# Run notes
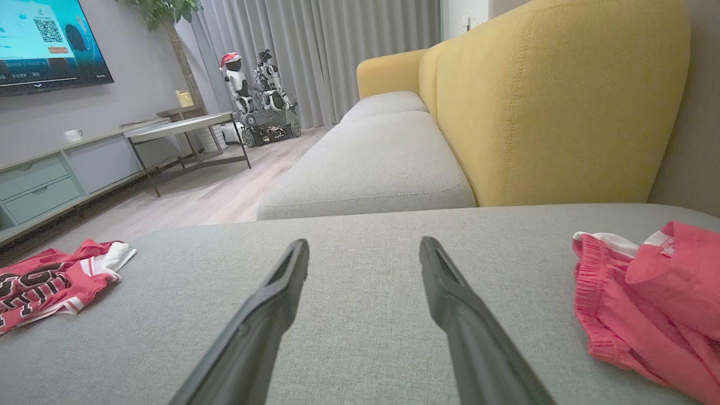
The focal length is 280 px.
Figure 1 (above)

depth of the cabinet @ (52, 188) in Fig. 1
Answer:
roughly 5.5 feet
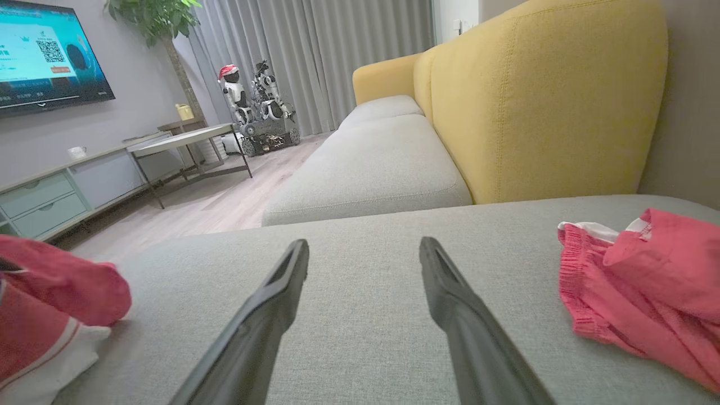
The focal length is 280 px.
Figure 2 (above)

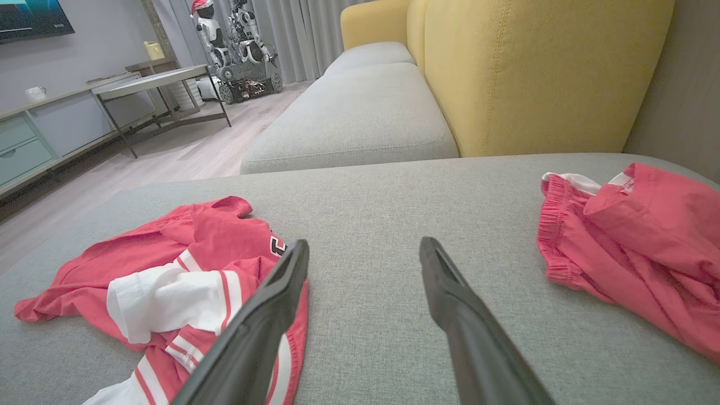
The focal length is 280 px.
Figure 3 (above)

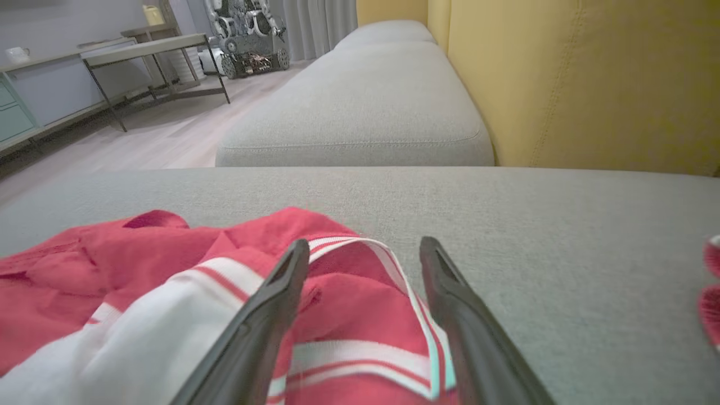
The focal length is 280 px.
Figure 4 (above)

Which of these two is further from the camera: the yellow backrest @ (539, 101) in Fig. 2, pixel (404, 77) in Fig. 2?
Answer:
pixel (404, 77) in Fig. 2
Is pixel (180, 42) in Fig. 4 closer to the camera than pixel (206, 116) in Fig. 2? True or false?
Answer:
true
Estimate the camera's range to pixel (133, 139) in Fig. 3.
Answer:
roughly 8.0 feet
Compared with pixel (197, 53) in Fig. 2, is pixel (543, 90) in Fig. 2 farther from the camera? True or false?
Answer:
false
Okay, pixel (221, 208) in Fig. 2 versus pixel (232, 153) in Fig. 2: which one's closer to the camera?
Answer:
pixel (221, 208) in Fig. 2
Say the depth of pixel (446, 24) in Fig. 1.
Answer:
roughly 8.9 feet
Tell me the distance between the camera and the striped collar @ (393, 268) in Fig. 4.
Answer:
roughly 0.5 feet
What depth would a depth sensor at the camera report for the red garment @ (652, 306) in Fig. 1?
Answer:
roughly 0.6 feet
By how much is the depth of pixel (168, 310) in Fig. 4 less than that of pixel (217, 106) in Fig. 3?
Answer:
9.7 feet
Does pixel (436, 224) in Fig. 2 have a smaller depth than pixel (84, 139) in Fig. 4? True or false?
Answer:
true
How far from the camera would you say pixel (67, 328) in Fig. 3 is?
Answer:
roughly 0.9 feet
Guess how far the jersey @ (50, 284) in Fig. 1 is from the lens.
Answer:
roughly 1.3 feet
